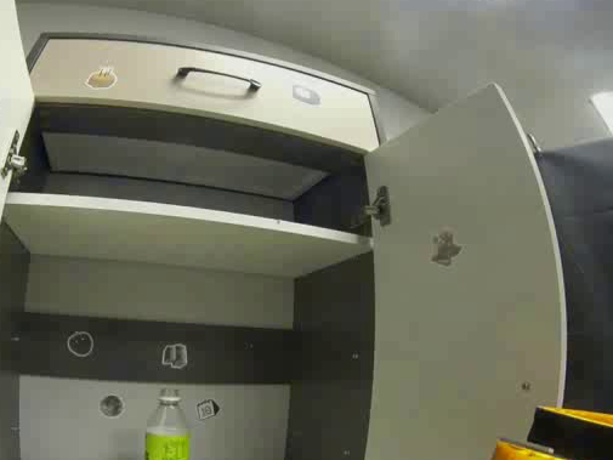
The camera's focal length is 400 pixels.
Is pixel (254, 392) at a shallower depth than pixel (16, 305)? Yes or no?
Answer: no
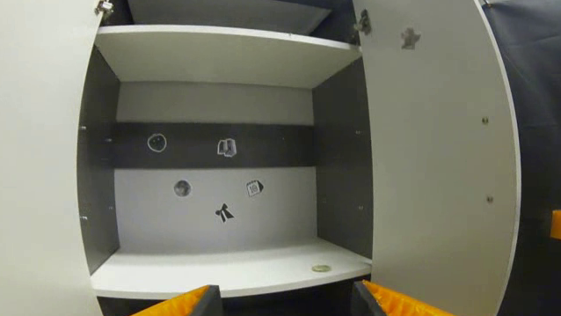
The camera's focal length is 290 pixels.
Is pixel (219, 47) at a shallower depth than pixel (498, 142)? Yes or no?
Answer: no
